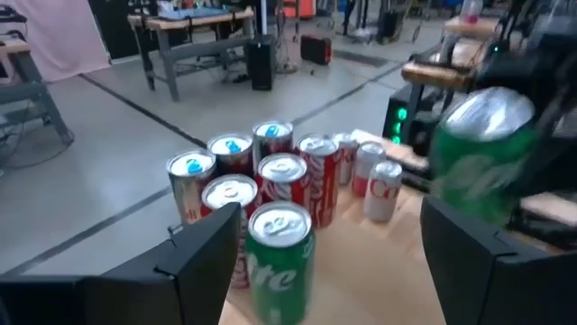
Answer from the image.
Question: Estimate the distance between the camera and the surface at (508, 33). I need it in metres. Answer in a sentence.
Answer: The camera is 1.49 meters from the surface at (508, 33).

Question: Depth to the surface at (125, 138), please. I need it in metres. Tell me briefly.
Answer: 2.65 meters.

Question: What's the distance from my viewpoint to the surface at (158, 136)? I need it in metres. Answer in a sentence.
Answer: The surface at (158, 136) sits about 2.67 meters away.

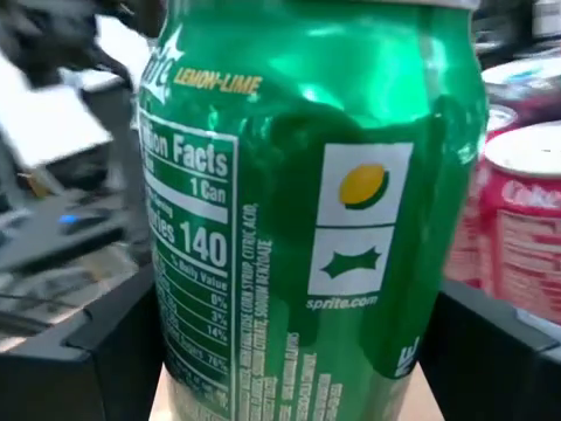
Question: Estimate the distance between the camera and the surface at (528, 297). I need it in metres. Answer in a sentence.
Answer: The camera is 0.16 meters from the surface at (528, 297).

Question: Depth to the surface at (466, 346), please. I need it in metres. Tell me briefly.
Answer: 0.08 meters.

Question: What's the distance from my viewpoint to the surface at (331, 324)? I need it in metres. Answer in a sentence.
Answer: The surface at (331, 324) sits about 0.07 meters away.

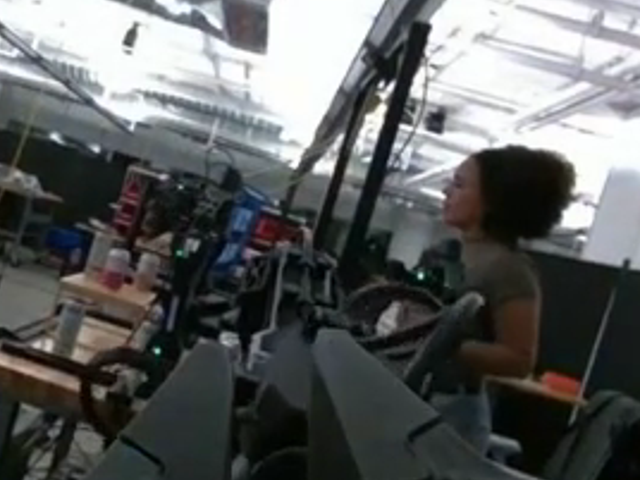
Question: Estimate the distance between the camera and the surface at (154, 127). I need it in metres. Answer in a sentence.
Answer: The camera is 5.64 meters from the surface at (154, 127).

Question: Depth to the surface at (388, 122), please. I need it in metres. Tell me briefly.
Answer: 1.89 meters.

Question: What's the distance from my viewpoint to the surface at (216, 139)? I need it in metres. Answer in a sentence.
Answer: The surface at (216, 139) sits about 5.67 meters away.

